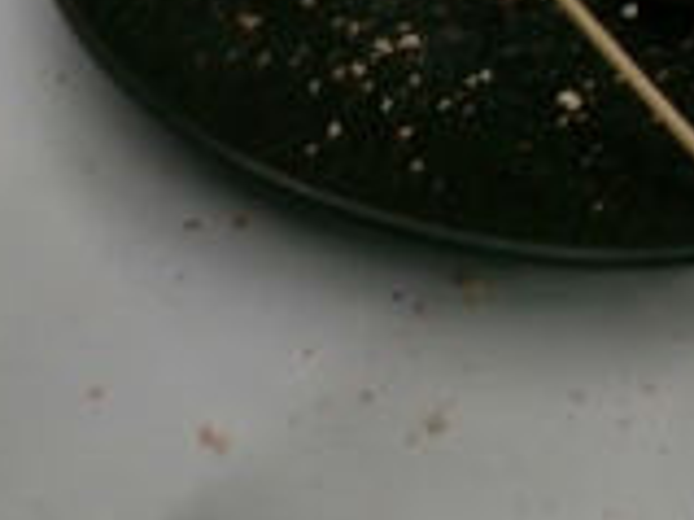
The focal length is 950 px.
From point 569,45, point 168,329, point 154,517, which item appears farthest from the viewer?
point 569,45

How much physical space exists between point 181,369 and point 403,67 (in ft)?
0.261

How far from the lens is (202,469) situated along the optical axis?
6.10 inches

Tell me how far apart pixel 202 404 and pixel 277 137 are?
0.050 metres

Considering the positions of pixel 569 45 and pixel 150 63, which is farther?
pixel 569 45

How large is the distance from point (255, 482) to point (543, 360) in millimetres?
57

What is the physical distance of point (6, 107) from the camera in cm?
19.5

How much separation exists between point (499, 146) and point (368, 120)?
25mm

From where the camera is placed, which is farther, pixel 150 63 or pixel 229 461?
pixel 150 63

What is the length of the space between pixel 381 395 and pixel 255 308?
28 millimetres

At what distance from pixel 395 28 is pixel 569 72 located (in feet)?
0.122

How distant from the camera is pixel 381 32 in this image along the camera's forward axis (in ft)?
0.680

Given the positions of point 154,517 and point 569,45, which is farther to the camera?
point 569,45

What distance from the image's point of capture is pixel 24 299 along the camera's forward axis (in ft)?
0.554

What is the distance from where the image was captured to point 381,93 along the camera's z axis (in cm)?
19.4

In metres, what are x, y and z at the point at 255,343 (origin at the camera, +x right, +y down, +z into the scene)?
(-0.017, 0.015, 0.171)

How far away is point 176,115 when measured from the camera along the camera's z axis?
0.552ft

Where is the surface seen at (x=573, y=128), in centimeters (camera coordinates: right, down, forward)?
(4.3, -2.5, 19.5)

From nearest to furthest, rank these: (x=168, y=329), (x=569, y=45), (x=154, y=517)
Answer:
1. (x=154, y=517)
2. (x=168, y=329)
3. (x=569, y=45)

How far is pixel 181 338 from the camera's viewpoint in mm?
169

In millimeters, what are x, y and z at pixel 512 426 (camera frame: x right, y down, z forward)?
(28, 29, 168)

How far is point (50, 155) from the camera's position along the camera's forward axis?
189mm

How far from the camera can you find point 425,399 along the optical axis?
169mm
